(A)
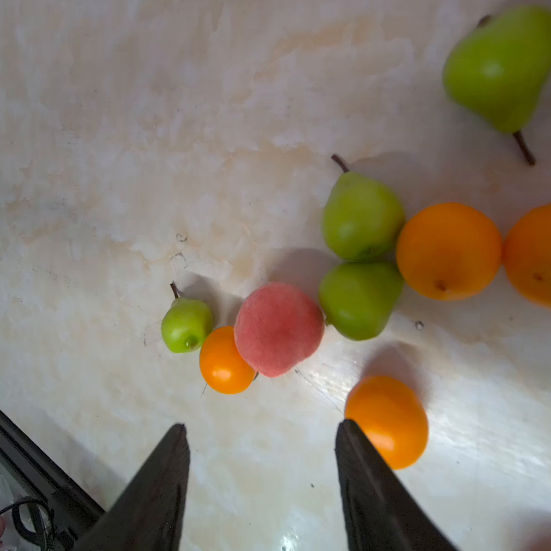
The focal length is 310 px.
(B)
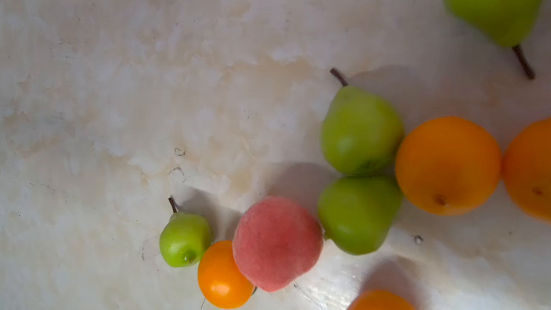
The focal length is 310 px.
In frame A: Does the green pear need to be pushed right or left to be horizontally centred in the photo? left
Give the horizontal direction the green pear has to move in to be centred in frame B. left
